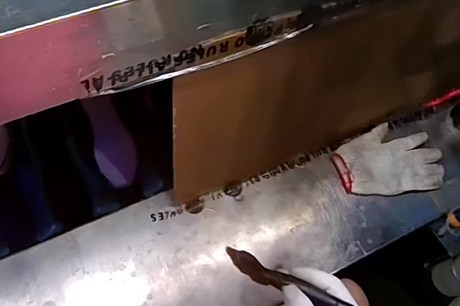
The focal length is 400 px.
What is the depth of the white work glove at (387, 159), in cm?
72.0
